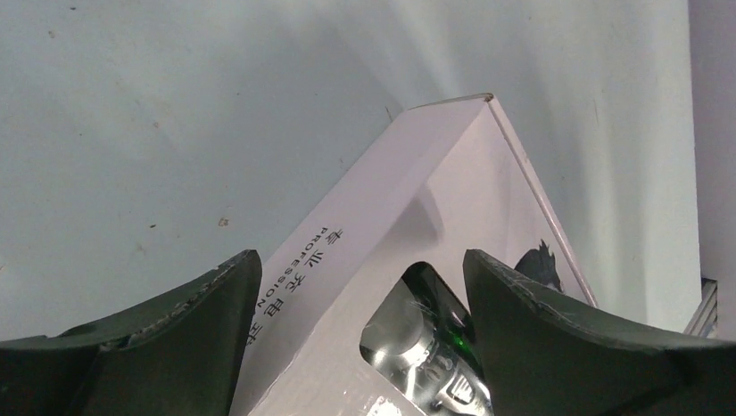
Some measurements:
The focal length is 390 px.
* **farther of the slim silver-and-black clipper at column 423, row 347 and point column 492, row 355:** the slim silver-and-black clipper at column 423, row 347
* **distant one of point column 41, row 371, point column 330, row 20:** point column 330, row 20
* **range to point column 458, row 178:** 6 in
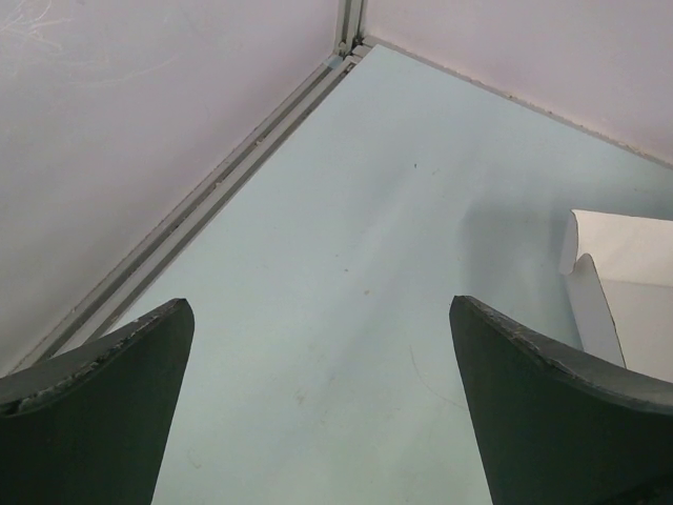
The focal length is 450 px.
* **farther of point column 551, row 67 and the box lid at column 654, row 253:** point column 551, row 67
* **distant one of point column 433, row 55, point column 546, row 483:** point column 433, row 55
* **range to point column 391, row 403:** 15 in
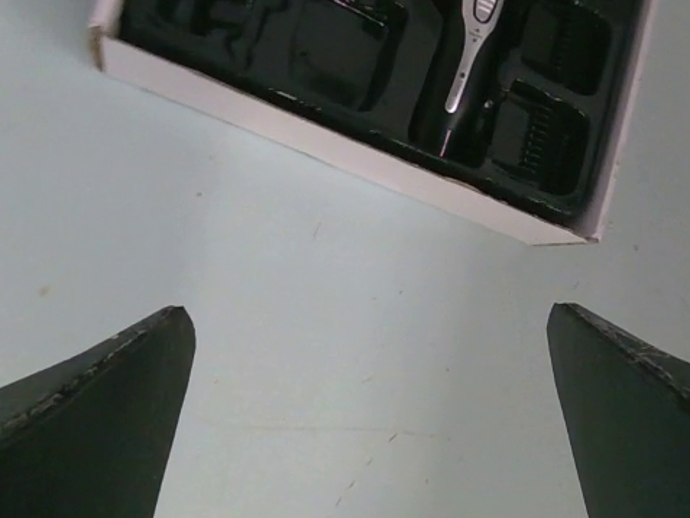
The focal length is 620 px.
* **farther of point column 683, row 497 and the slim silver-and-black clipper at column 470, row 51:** the slim silver-and-black clipper at column 470, row 51
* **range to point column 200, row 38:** 11 in
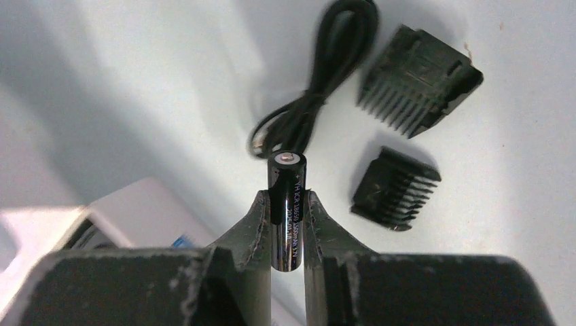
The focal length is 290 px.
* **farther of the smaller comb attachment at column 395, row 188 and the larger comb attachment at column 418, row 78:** the smaller comb attachment
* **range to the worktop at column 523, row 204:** 7 in
